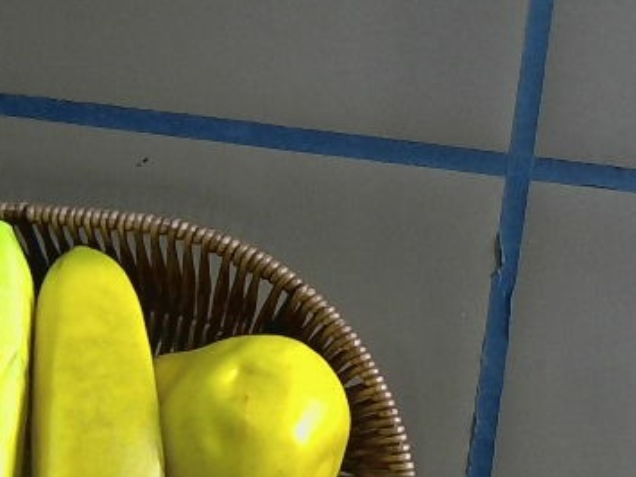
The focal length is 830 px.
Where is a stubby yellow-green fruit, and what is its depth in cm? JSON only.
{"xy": [251, 442], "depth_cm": 26.6}
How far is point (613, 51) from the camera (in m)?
0.348
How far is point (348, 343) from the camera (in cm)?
30.5
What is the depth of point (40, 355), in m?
0.268
